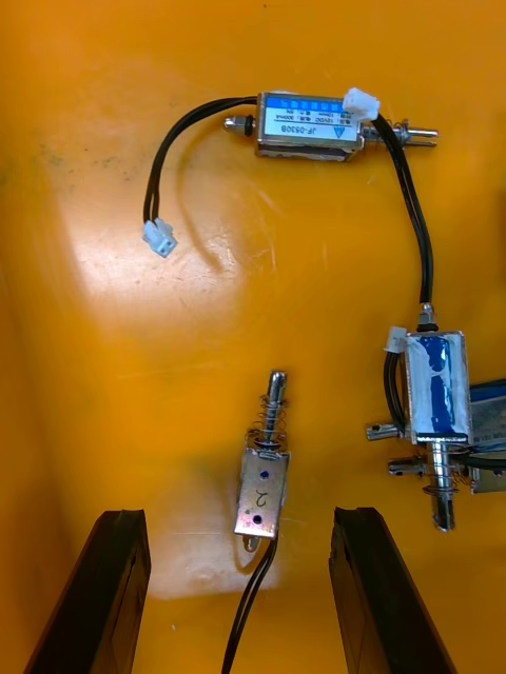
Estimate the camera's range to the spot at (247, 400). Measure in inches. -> About 5.5 inches.
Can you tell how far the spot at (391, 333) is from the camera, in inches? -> About 5.1 inches.
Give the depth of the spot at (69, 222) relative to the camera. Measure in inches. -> About 5.3 inches.
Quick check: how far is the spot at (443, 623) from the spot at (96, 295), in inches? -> About 6.6 inches.
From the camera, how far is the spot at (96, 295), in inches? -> About 5.4 inches.
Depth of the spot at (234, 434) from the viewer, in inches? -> About 5.5 inches.
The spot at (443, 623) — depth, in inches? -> About 5.7 inches.
